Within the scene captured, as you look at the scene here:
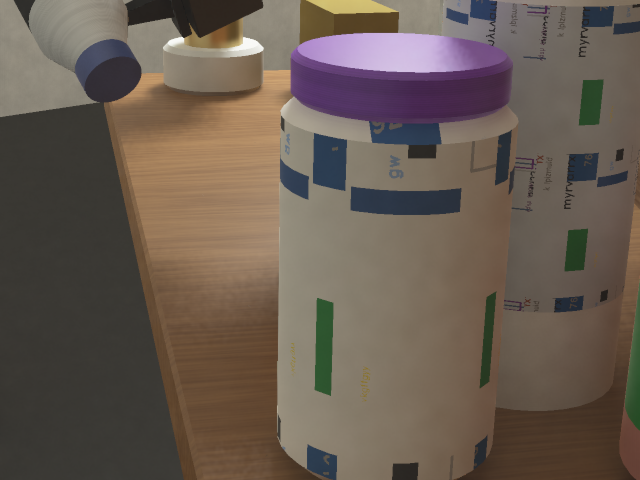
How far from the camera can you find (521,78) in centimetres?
40.2

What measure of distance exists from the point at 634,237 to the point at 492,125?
303mm

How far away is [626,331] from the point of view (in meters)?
0.513

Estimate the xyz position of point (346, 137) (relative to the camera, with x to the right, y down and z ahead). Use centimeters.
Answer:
(0.8, -3.0, 34.3)

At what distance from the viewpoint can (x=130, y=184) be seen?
0.703 meters

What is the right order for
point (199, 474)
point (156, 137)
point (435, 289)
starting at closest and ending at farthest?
point (435, 289), point (199, 474), point (156, 137)

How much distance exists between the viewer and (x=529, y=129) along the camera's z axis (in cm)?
40.7

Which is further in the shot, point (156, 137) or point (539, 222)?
point (156, 137)

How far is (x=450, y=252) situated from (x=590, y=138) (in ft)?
0.284

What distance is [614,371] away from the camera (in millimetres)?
476

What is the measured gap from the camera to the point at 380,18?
2.905ft

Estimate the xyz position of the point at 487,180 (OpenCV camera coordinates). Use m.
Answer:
(0.050, -0.018, 0.353)

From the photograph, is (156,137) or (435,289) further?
(156,137)

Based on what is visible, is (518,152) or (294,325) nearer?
(294,325)

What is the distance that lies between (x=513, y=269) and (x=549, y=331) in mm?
28

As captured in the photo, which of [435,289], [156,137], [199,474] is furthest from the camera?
[156,137]

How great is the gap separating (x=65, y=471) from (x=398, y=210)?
1.644 meters

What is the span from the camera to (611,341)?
450 millimetres

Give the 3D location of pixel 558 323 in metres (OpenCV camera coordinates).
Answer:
(0.087, 0.030, 0.431)

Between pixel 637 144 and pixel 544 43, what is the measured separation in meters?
0.058

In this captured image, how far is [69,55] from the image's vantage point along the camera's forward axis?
584 mm

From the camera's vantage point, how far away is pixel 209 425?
426mm

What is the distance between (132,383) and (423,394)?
1.868m
